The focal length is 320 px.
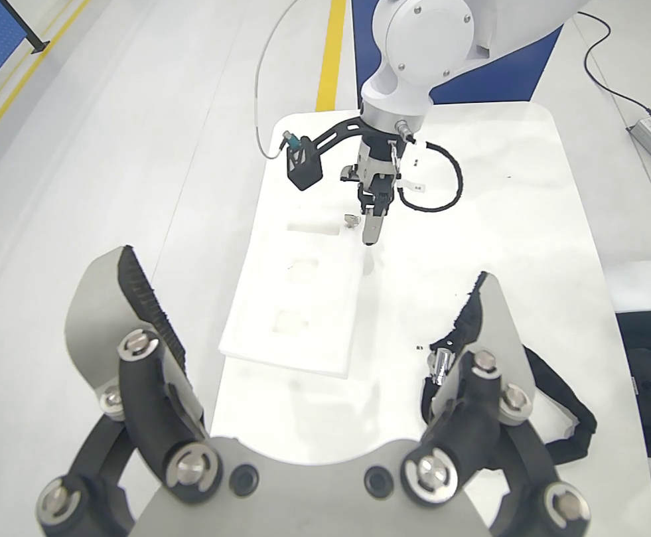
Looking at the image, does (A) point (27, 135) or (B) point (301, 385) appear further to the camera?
(A) point (27, 135)

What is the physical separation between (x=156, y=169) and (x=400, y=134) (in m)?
1.599

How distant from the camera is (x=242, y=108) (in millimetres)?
1681

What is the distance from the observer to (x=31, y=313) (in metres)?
1.331

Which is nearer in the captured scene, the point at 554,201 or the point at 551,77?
the point at 554,201

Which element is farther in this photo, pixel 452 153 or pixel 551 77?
pixel 551 77

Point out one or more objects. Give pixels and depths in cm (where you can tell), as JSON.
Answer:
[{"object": "small white tag", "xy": [415, 187]}, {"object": "blue cabinet", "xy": [506, 67], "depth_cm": 65.3}]

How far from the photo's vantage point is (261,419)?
0.473 m

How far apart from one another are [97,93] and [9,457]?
2.090 metres

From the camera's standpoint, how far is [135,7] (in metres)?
2.398

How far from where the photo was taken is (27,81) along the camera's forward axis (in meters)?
2.197

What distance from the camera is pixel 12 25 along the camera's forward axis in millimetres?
2139

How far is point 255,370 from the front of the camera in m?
0.503

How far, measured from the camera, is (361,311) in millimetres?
527

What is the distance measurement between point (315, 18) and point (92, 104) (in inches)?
61.14

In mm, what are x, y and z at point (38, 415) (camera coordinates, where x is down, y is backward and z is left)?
(570, -1143, 1108)

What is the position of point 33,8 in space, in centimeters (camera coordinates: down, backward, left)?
(-220.9, -229.7, 248.1)

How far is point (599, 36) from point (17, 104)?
3766 mm
